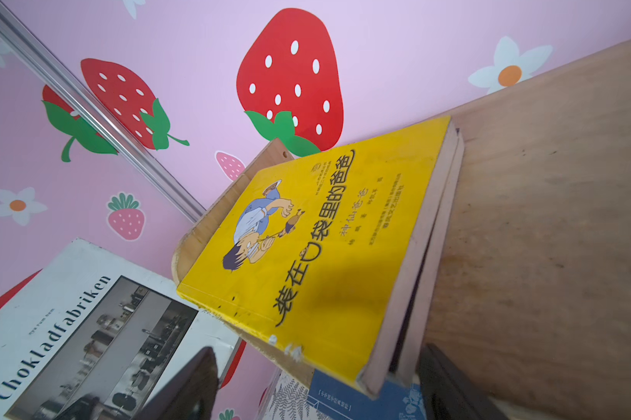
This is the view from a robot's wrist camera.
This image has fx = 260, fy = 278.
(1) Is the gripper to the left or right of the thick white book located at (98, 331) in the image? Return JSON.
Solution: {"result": "right"}
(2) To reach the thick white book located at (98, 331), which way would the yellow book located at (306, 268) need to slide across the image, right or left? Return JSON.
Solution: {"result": "left"}
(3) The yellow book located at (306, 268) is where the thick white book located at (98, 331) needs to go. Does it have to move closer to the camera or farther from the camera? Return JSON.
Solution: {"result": "closer"}
